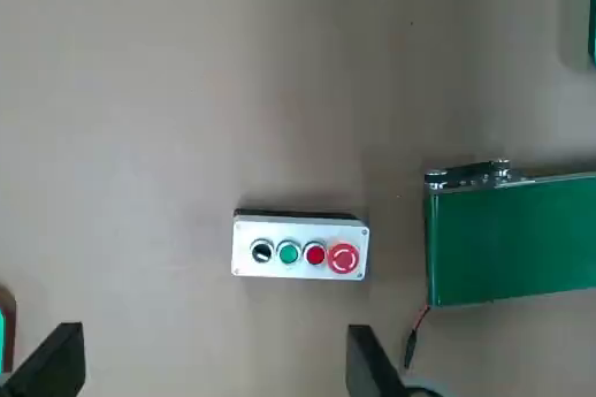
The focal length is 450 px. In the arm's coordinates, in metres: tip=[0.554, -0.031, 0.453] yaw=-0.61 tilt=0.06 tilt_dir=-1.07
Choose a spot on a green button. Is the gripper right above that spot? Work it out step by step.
Green button: pixel (288, 254)
Spot straight below the gripper: (223, 172)
Gap right in the image: about 0.079 m
Gap up in the image: about -0.092 m
Image right, in the arm's axes = (cos(yaw), sin(yaw)) = (cos(-0.61), sin(-0.61)) = (0.820, -0.573)
Image up, in the arm's axes = (-sin(yaw), cos(yaw)) = (0.573, 0.820)
Move = gap right * image right + gap up * image up = 0.079 * (0.820, -0.573) + (-0.092) * (0.573, 0.820) = (0.012, -0.121) m
Target = tip + move = (0.554, -0.031) + (0.012, -0.121) = (0.566, -0.152) m
Length of the move = sqrt(0.012^2 + (-0.121)^2) = 0.122 m
Lined up (within 0.02 m)? 0.122 >= 0.02, so no
